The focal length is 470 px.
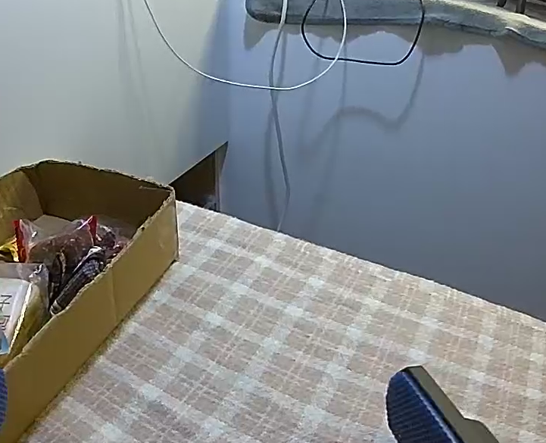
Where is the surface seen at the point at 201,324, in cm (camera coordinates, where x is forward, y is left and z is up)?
(32.9, 5.1, -7.5)

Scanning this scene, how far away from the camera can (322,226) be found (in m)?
0.906

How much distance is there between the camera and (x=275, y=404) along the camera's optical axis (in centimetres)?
27.8

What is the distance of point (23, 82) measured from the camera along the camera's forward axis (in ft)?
1.416

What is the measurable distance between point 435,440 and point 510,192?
72.5cm

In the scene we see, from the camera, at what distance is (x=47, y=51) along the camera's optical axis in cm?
44.7

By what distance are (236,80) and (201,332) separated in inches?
24.01

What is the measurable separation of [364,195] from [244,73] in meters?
0.307

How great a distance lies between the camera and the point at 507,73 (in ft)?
2.046

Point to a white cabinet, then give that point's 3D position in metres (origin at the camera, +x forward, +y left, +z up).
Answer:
(8,7), at (0.380, 0.257, 0.222)

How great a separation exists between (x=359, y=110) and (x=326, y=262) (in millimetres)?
439

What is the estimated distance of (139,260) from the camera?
32.2 centimetres

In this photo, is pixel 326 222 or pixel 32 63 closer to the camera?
pixel 32 63

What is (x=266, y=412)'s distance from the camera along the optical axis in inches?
10.69

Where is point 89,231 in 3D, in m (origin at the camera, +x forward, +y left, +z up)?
(0.330, 0.137, -0.007)

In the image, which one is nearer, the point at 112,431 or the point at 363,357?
the point at 112,431

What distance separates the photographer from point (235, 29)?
2.549 ft

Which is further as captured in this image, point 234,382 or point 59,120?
point 59,120
